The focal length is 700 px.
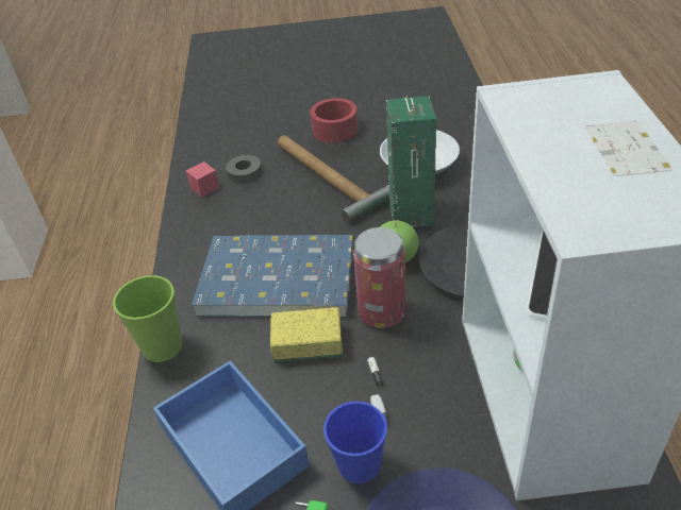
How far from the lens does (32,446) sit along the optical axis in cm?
195.1

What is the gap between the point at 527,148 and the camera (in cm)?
68.0

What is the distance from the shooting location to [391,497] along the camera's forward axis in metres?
0.823

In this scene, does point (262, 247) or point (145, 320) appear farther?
point (262, 247)

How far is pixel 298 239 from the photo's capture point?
116.4cm

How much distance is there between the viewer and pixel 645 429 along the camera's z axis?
2.448 feet

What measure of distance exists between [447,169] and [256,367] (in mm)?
559

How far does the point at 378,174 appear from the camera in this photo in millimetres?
1327

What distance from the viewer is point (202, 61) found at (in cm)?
173.8

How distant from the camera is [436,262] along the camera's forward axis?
1123 mm

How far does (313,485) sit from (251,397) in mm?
150

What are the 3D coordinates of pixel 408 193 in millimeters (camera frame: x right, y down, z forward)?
(112, -101, 1154)

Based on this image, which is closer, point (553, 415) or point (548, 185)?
point (548, 185)

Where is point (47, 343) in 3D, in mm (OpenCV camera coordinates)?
(-942, 285, 2237)

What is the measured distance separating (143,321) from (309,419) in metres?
0.261

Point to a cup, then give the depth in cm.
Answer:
(356, 437), 87.9 cm

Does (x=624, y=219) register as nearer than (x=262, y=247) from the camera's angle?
Yes

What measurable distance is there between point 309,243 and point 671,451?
122.6 cm

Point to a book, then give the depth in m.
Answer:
[275, 275], 1.104 m

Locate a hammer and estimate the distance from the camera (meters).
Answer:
[339,182], 1.280 meters
